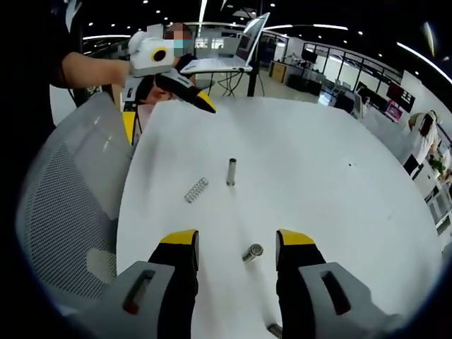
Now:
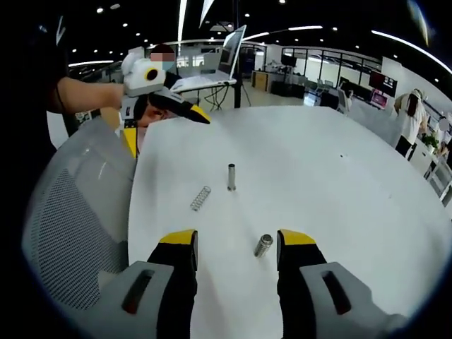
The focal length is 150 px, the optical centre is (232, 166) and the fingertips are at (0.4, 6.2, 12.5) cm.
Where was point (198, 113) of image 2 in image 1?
[205, 100]
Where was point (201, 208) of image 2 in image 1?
[195, 200]
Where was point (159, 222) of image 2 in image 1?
[152, 208]
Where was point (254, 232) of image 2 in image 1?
[247, 234]
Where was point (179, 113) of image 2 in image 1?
[184, 98]
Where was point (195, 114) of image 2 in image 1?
[201, 101]
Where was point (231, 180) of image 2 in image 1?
[230, 175]
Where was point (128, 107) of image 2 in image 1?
[131, 88]
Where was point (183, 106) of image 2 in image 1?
[190, 91]
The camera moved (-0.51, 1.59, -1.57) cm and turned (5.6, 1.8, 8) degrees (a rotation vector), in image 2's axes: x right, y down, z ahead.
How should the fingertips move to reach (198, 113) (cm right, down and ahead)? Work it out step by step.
In image 1: (205, 100)
Lens distortion: small
Without the rotation = (205, 100) rotated by (-5.6, -1.8, -8) degrees = (193, 121)
Disparity in y = 121 - 113 = 8 px, too small to triangulate
Depth by eye: about 27.6 cm
Right of the camera: about -6.6 cm
Down from the camera: about -10.5 cm
Offset = (right, down, depth) - fingertips = (-6.6, -10.5, 27.6) - (0.4, 6.2, 12.5) = (-7.0, -16.7, 15.1) cm
Would closing now pinch that exact spot? no
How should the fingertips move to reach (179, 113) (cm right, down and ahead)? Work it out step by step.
In image 1: (184, 98)
Lens distortion: too large to triangulate
Depth by eye: about 27.0 cm
Right of the camera: about -10.5 cm
Down from the camera: about -10.6 cm
Offset = (right, down, depth) - fingertips = (-10.5, -10.6, 27.0) - (0.4, 6.2, 12.5) = (-10.9, -16.8, 14.5) cm
Would closing now pinch that exact spot? no
